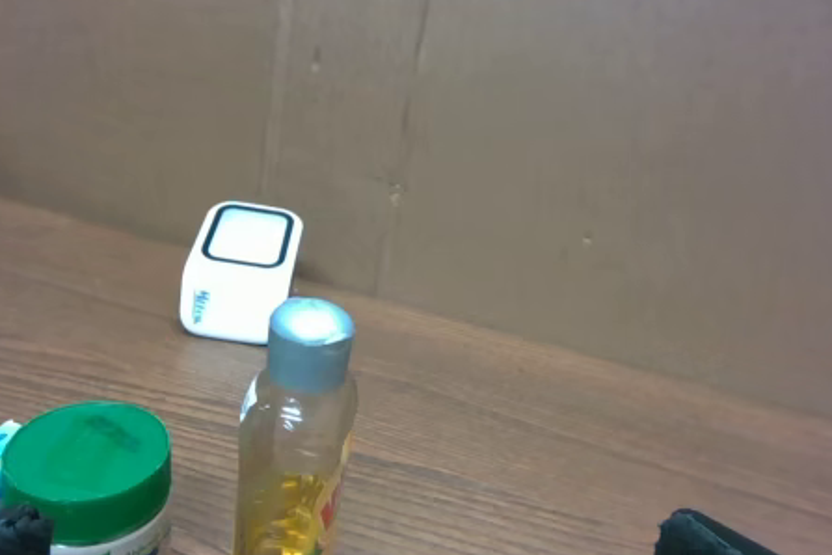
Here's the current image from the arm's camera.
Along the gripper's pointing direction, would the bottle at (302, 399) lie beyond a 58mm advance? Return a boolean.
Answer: true
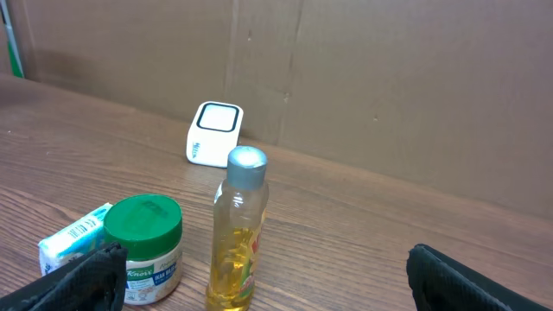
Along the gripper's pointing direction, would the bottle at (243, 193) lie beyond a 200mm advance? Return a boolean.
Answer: false
